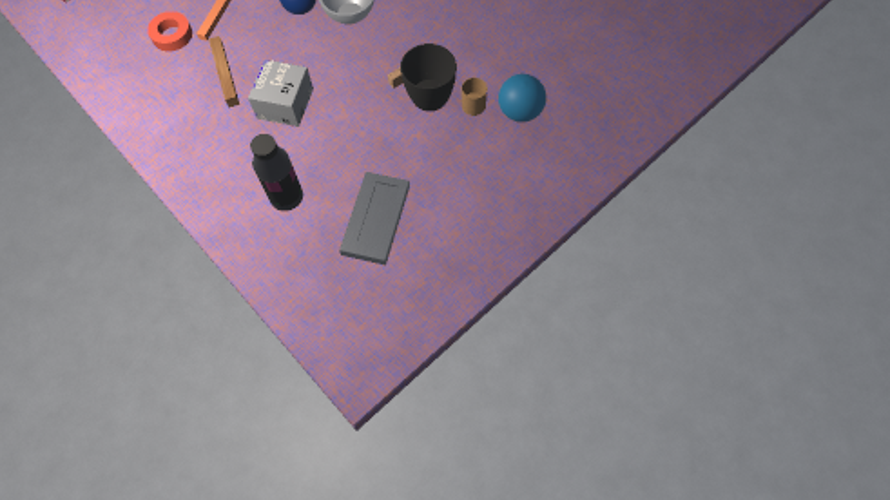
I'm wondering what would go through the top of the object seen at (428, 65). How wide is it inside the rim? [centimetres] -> 7.3
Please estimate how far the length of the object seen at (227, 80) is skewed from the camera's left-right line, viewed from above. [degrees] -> 71
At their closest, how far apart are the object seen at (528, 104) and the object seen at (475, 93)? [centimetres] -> 1.7
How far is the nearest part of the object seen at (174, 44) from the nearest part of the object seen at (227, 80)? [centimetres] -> 3.8
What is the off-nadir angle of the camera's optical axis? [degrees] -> 23
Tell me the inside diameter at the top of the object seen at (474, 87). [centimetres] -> 3.4
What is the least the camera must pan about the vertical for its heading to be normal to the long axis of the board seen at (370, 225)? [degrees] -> 76
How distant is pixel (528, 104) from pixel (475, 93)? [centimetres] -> 9.8
